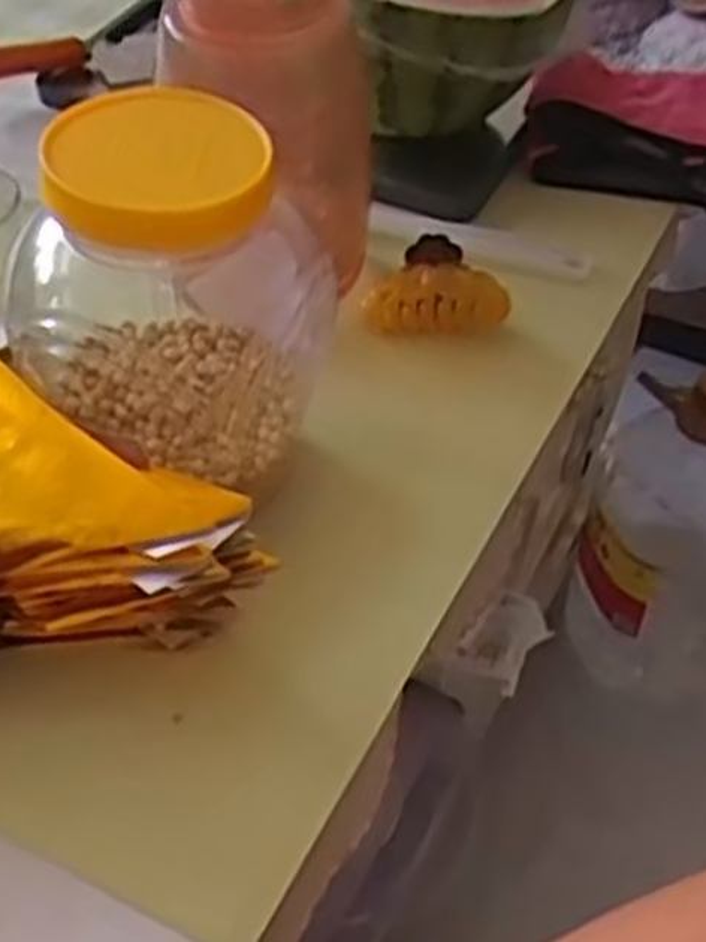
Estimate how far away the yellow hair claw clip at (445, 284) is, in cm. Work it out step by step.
Edges: (361, 305), (511, 305)
Actual size: about 8.9 cm
Apparent size = 511 - 361 = 150 px
Focal length: about 1190 px
Depth = focal length * actual size / apparent size = 1190 * 8.9 / 150 = 70.6 cm
